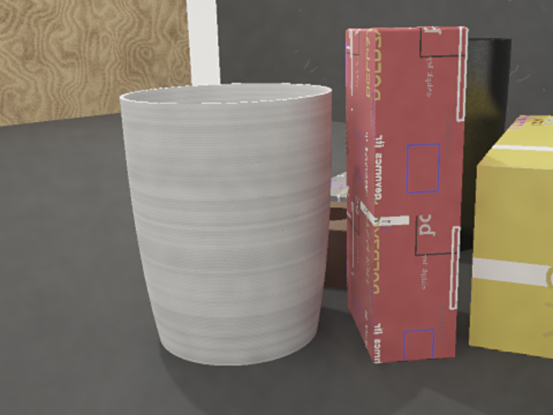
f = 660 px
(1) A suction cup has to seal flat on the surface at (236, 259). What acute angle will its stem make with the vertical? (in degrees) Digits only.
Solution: 86
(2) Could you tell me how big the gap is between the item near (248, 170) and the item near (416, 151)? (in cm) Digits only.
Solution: 0.9
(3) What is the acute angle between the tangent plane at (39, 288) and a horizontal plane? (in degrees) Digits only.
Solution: 0
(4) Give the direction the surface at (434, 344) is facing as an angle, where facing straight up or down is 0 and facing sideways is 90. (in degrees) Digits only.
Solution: 90
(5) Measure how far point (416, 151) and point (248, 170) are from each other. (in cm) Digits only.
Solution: 6.0
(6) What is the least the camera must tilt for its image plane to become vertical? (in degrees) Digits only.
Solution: 15
